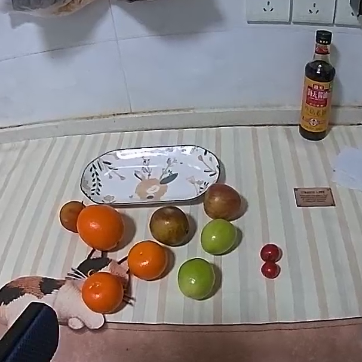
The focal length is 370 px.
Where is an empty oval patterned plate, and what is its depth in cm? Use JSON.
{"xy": [101, 177], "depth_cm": 72.4}
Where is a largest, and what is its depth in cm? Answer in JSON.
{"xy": [99, 225], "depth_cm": 57.7}
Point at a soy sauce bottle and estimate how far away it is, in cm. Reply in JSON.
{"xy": [317, 90], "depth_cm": 69.3}
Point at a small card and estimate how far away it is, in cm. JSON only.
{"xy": [314, 196], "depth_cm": 67.3}
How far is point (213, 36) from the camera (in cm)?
68.0
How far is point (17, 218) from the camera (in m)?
0.670
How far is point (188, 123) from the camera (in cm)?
82.5
